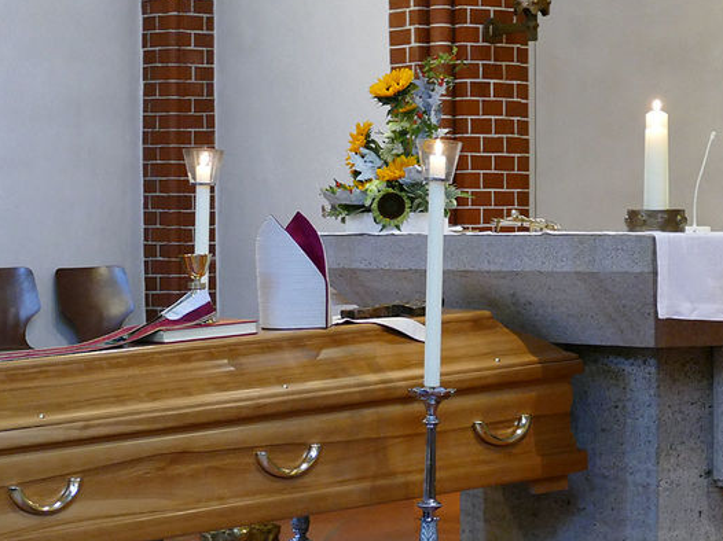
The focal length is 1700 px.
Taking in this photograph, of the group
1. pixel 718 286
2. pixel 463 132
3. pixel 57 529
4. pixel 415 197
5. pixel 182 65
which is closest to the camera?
pixel 57 529

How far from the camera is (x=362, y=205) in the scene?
17.3 feet

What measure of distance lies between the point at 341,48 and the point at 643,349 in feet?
12.1

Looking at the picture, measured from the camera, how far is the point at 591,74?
7923 millimetres

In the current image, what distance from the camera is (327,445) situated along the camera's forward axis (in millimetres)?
4098

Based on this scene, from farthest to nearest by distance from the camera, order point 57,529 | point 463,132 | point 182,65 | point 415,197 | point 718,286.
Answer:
1. point 182,65
2. point 463,132
3. point 415,197
4. point 718,286
5. point 57,529

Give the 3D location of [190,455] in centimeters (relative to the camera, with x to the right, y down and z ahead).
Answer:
(-39, 42, 385)

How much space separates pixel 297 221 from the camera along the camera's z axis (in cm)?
428

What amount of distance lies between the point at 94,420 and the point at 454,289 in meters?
1.54

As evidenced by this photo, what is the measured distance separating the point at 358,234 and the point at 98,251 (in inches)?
144

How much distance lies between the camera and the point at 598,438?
4786mm

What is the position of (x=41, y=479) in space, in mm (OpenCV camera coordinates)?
(-685, 449, 3617)

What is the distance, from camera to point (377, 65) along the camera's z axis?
7.84m

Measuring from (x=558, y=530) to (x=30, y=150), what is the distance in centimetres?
442

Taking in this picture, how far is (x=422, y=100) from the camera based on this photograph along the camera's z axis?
4.86m

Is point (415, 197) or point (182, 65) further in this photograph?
point (182, 65)

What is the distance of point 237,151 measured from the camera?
8.63 meters

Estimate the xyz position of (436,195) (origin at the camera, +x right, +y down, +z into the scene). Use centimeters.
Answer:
(18, -18, 410)

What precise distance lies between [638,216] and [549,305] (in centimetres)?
44

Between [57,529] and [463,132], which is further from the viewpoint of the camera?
[463,132]

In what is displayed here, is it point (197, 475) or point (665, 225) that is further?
point (665, 225)

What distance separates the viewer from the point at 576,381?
15.9 feet

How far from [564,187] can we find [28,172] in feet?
8.76
